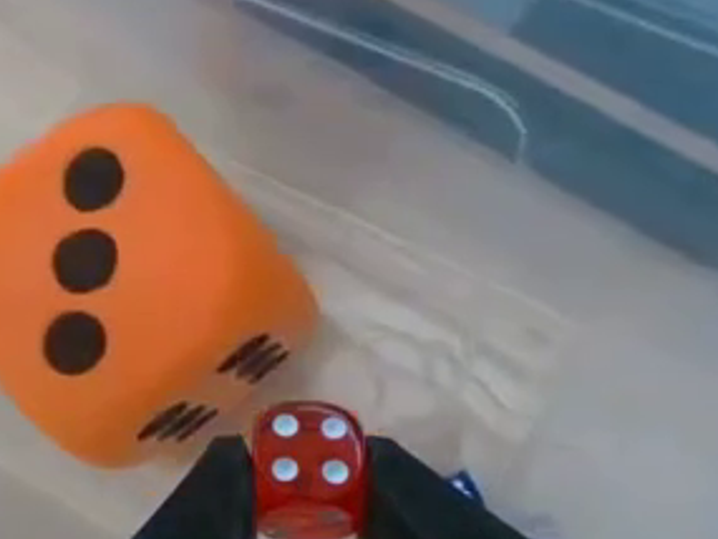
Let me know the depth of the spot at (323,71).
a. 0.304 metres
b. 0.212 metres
a

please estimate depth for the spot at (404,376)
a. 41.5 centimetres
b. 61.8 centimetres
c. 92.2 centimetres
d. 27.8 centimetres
d

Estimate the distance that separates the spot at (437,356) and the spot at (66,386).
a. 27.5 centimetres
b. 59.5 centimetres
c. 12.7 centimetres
c

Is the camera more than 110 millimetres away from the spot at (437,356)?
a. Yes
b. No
a

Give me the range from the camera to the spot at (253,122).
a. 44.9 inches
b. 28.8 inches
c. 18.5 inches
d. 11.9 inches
d

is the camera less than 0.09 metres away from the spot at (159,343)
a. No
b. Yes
a

